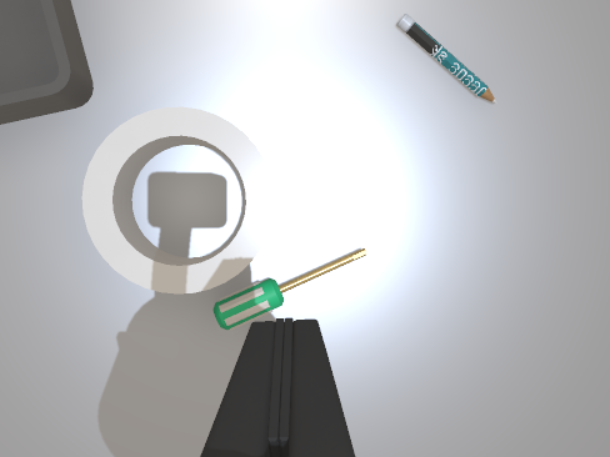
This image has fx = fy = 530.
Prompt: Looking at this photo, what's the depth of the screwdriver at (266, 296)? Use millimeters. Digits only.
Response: 349

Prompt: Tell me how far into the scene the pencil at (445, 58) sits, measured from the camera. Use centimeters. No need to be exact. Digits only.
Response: 36

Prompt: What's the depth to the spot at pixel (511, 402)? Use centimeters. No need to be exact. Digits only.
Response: 39

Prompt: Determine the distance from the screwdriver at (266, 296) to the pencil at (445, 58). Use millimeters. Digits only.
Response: 203

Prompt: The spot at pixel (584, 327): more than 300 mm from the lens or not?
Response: Yes

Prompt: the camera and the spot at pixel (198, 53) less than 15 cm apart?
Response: No

